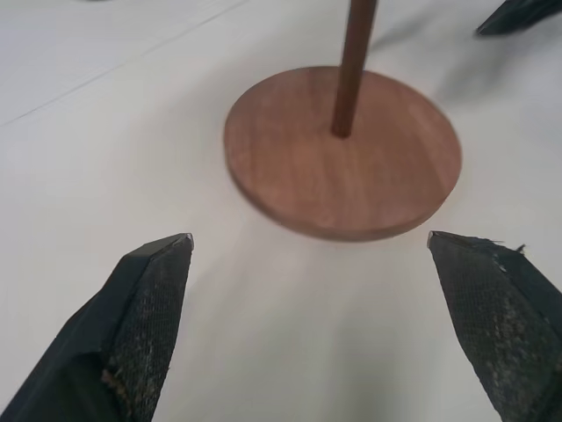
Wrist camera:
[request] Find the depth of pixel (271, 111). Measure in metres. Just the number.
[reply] 0.217
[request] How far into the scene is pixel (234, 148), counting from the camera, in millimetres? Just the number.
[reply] 198
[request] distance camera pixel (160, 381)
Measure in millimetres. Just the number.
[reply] 75
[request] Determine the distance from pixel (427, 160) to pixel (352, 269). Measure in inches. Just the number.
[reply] 3.2
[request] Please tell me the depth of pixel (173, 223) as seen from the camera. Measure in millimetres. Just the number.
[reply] 180
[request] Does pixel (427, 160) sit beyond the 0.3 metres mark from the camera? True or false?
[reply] False.
